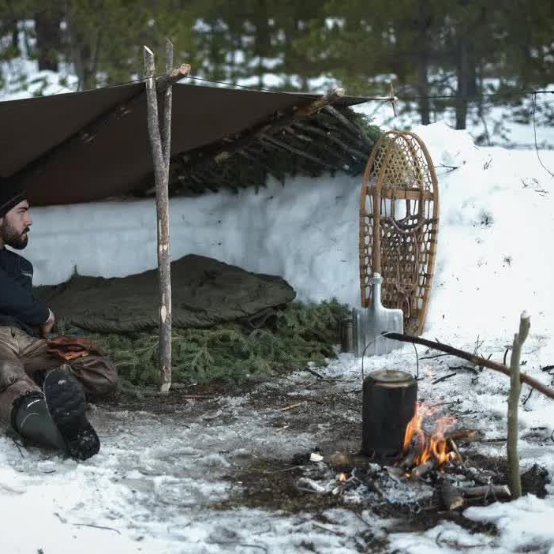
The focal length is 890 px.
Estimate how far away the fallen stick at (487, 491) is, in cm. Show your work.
Endpoints: (459, 490), (510, 491)
Actual size ≈ 21.7 cm
Size in the image = √((510 - 459)² + (491 - 490)²) = 51 px
Distance = focal length · actual size / size in the image = 890 · 21.7 / 51 = 378.7 cm
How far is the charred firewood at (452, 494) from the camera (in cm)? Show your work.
Endpoints: (447, 479), (447, 510)
Actual size ≈ 13.1 cm
Size in the image = 510 - 479 = 31 px
Distance = focal length · actual size / size in the image = 890 · 13.1 / 31 = 376.1 cm
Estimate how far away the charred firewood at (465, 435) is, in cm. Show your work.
Endpoints: (447, 434), (483, 435)
Actual size ≈ 18.7 cm
Size in the image = √((483 - 447)² + (435 - 434)²) = 36 px
Distance = focal length · actual size / size in the image = 890 · 18.7 / 36 = 462.3 cm
